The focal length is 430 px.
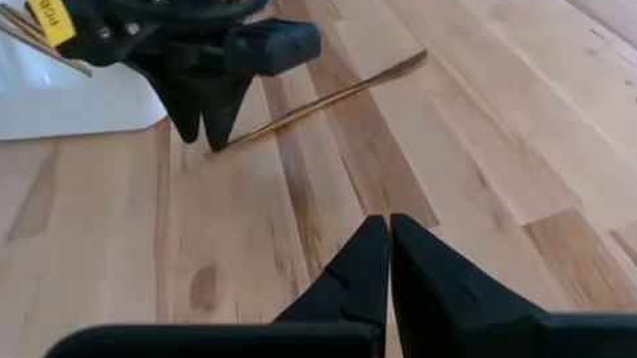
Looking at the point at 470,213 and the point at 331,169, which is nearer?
the point at 470,213

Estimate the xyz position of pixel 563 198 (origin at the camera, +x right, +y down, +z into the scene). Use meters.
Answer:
(0.156, 0.013, 0.266)

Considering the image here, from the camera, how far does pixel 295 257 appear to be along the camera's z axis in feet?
0.912

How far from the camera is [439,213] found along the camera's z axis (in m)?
0.278

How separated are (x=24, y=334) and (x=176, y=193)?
12.5cm

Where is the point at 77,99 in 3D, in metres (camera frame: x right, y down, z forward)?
(-0.199, -0.067, 0.367)

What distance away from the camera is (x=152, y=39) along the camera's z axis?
0.900 ft

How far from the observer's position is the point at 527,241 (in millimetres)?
253

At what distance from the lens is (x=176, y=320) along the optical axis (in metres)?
0.267

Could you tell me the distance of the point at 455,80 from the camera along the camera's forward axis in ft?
1.179

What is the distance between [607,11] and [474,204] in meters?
0.268

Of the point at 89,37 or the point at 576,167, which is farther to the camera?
the point at 576,167

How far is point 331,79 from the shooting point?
392mm

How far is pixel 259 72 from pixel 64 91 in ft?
0.698

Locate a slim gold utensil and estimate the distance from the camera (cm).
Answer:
[326,95], 37.9 cm

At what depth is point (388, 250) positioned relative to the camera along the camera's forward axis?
0.277ft

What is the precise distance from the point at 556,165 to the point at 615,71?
4.77 inches

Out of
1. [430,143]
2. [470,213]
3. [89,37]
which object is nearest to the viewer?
[89,37]
